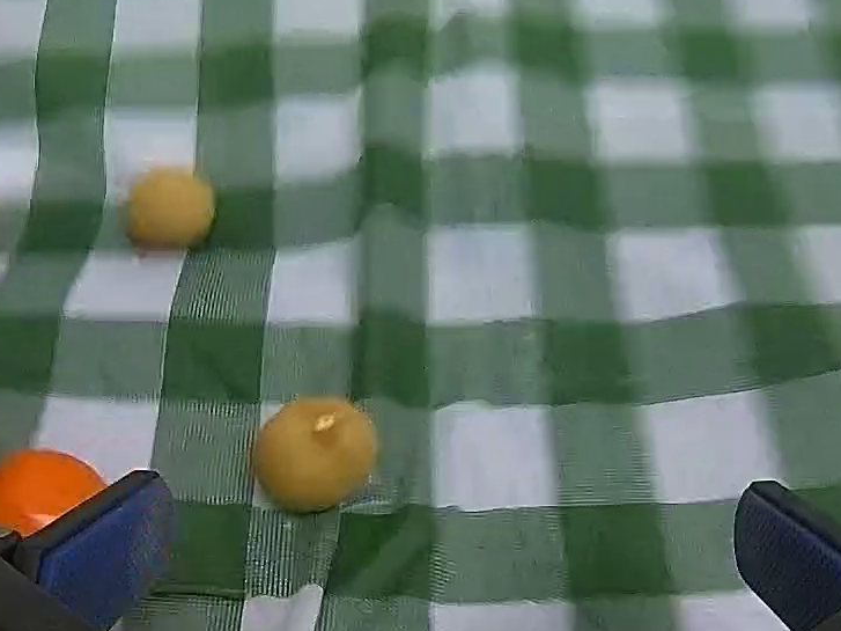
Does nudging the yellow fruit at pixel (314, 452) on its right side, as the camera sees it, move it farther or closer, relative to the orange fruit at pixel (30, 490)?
Closer
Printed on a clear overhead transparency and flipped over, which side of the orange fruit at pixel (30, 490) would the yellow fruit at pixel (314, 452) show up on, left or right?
Left
